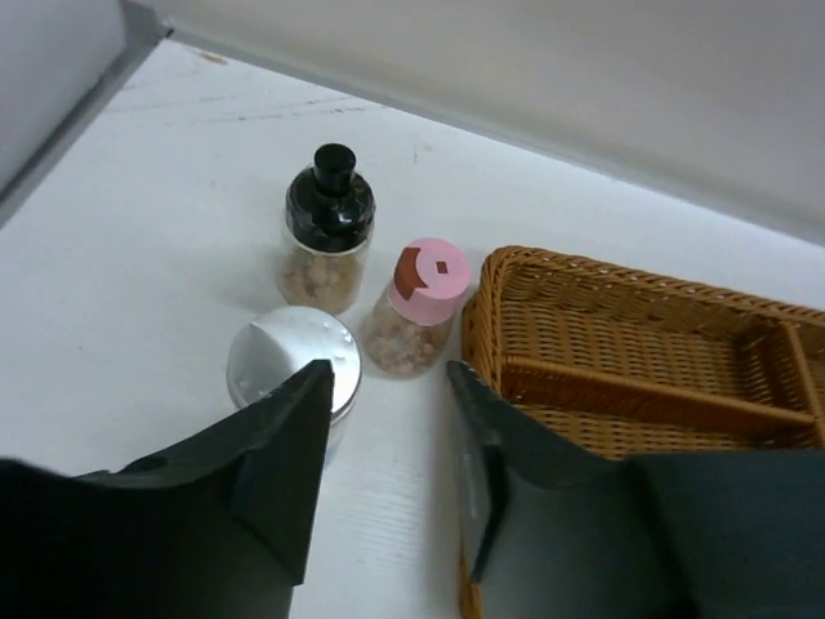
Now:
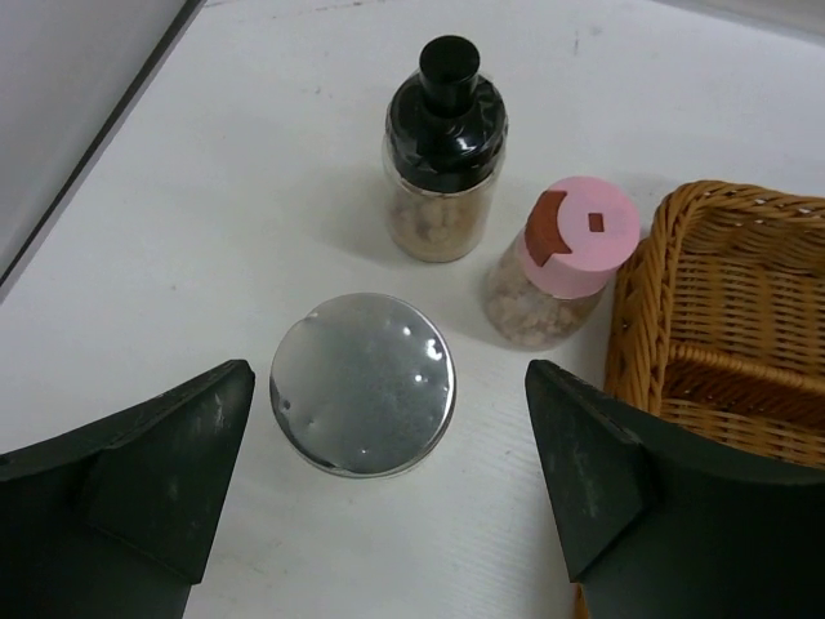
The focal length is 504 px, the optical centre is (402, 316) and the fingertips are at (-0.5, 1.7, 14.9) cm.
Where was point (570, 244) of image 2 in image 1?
[426, 282]
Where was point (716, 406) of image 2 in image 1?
[539, 406]
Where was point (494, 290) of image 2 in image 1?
[371, 334]
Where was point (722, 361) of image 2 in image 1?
[538, 364]
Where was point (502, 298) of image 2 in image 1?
[378, 338]
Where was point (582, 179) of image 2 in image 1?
[429, 240]
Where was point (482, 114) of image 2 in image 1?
[357, 197]
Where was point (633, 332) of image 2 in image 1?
[477, 353]
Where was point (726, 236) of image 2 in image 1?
[531, 285]
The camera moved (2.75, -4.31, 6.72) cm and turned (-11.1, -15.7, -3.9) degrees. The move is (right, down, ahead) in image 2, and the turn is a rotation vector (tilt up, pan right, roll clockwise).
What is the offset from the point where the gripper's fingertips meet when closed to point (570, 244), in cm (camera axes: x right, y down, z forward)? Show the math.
Match in image 1: (426, 282)
Lens distortion: small
With the camera's turn undone = (426, 282) rotated by (11.1, 15.7, 3.9) degrees = (580, 183)
Shift in y = 183 - 244 = -61 px
Pixels from centre = 183 - 316 = -133 px
Depth = (focal length * move down - pixels from centre * move ahead) / shift = (504 * (-4.31) - (-133) * 6.72) / (-61) = (-2172.24 - (-893.76)) / (-61) = -1278.48 / (-61) = 21.0 cm
Right of the camera = (x - centre x) * depth / focal length = (570 - 402) * 21.0 / 504 = 7.0 cm
Down from the camera = (y - centre y) * depth / focal length = (244 - 316) * 21.0 / 504 = -3.0 cm
From the fingertips = (right, down, depth) - fingertips = (7.0, -3.0, 21.0) - (-0.5, 1.7, 14.9) = (7.5, -4.7, 6.1) cm
If I closed now, would that point be between the fingertips? no
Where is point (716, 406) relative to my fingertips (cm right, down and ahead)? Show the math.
Match in image 1: (539, 406)
Lens distortion: small
With the camera's turn undone = (539, 406) rotated by (11.1, 15.7, 3.9) degrees = (696, 327)
Shift in y = 327 - 406 = -79 px
Pixels from centre = 327 - 316 = 11 px
Depth = (focal length * move down - pixels from centre * move ahead) / shift = (504 * (-4.31) - 11 * 6.72) / (-79) = (-2172.24 - 73.92) / (-79) = -2246.16 / (-79) = 28.4 cm
Right of the camera ~ 17.9 cm
Down from the camera ~ 5.1 cm
From the fingertips = (right, down, depth) - fingertips = (17.9, 5.1, 28.4) - (-0.5, 1.7, 14.9) = (18.4, 3.4, 13.5) cm
If I closed now, would that point be between the fingertips? no
